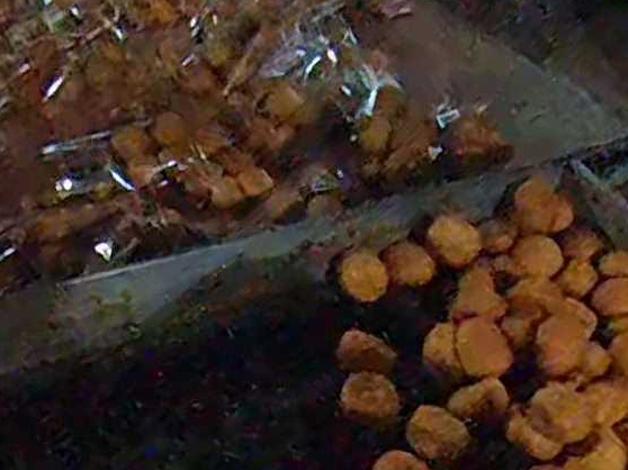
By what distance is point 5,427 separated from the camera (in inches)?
23.41

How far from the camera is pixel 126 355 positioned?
25.26 inches

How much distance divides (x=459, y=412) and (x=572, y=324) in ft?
0.438

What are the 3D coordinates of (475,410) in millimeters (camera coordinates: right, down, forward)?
(124, 135, 640)

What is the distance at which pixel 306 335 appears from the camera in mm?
686

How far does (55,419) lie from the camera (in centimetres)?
60.9

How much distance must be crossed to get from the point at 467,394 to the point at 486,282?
139mm

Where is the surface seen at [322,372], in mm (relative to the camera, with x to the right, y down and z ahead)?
(7, 109, 657)

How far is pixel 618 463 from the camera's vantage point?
60.7cm

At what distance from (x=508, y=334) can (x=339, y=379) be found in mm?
153

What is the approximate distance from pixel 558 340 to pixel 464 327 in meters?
0.080

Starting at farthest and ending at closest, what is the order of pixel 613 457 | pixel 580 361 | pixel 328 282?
pixel 328 282
pixel 580 361
pixel 613 457

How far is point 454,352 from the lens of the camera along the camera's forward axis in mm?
686

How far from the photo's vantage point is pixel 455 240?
0.764 meters

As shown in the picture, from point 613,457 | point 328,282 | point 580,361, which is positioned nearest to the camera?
point 613,457

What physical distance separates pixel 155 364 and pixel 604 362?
0.363 meters

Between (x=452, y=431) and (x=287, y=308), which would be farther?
(x=287, y=308)

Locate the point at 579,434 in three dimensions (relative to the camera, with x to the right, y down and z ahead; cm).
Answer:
(19.7, 14.9, 62.1)

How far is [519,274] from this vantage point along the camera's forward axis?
762 millimetres

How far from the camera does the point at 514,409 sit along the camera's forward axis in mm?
640

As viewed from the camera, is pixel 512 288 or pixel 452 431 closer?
pixel 452 431

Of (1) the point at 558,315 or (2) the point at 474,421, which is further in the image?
(1) the point at 558,315

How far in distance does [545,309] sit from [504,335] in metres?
0.044
